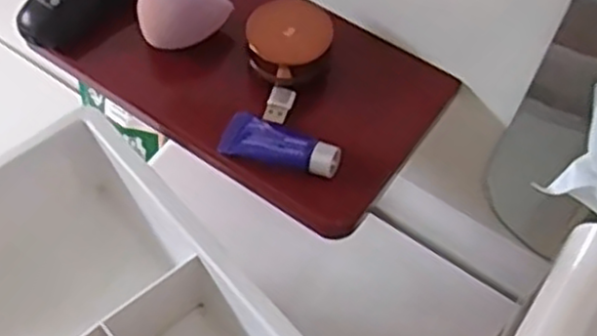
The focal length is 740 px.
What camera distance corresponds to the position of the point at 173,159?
700 millimetres

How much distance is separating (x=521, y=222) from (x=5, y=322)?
1.431ft

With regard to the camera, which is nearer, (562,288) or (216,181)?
(562,288)

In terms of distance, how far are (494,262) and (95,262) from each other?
36.6 cm

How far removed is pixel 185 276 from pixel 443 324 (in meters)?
0.25

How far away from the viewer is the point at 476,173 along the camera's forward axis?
0.52 metres

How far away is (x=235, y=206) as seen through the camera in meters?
0.69

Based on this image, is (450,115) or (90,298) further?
(450,115)

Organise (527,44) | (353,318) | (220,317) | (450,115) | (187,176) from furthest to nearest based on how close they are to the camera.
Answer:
(187,176) → (353,318) → (450,115) → (220,317) → (527,44)

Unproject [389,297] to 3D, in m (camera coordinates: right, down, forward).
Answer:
(0.076, 0.108, 0.628)

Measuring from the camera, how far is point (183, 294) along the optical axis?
44.3 cm

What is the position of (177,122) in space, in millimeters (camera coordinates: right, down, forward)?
(-81, -30, 493)

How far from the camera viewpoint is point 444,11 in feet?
1.37

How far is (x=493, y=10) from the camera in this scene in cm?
39.8

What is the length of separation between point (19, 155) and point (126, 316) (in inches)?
4.37

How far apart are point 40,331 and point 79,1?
20.3 cm

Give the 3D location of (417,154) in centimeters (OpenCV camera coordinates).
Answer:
(8.3, -0.9, 53.0)

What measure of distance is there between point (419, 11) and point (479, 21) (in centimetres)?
3.7

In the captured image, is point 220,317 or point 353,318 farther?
point 353,318

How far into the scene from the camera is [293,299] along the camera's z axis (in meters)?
0.65

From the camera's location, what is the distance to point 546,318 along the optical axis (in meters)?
0.43

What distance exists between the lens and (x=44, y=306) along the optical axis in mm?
431

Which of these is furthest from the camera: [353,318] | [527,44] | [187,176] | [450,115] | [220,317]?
[187,176]
